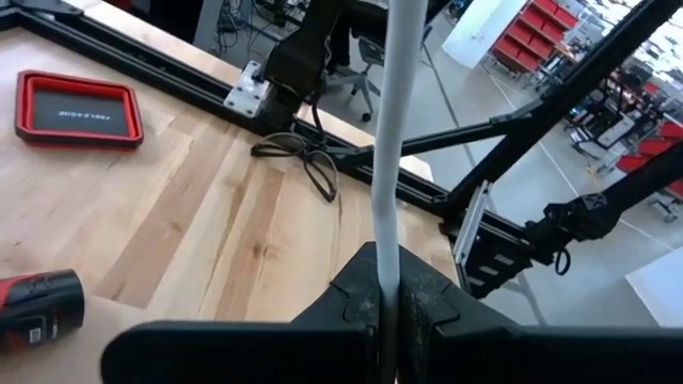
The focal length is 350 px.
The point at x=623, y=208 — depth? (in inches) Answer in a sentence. By my estimate, the point at x=623, y=208 is 25.7in from the camera.
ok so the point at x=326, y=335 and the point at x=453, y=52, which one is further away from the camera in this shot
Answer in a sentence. Depth comparison of the point at x=326, y=335 and the point at x=453, y=52: the farther is the point at x=453, y=52.
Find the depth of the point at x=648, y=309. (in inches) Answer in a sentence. From the viewpoint of this photo, the point at x=648, y=309 is 101.9in away.
